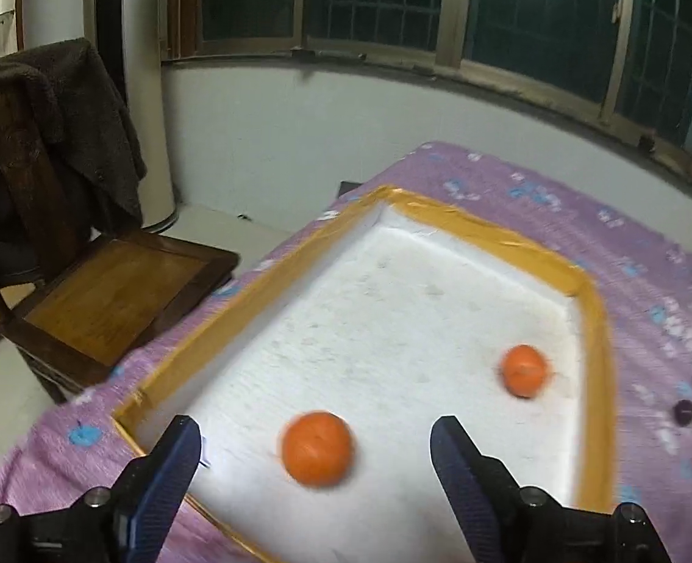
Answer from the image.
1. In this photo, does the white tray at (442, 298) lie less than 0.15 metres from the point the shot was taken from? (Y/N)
N
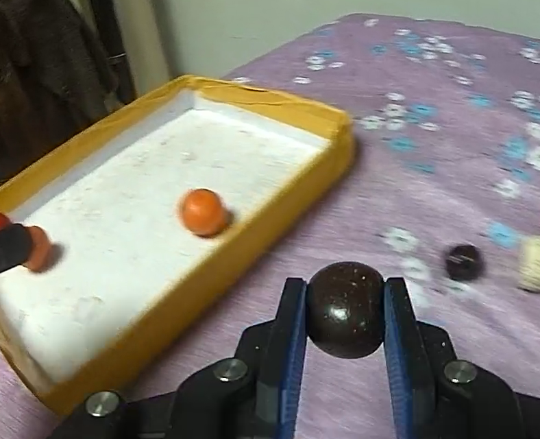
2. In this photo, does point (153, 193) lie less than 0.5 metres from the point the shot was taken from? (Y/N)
Y
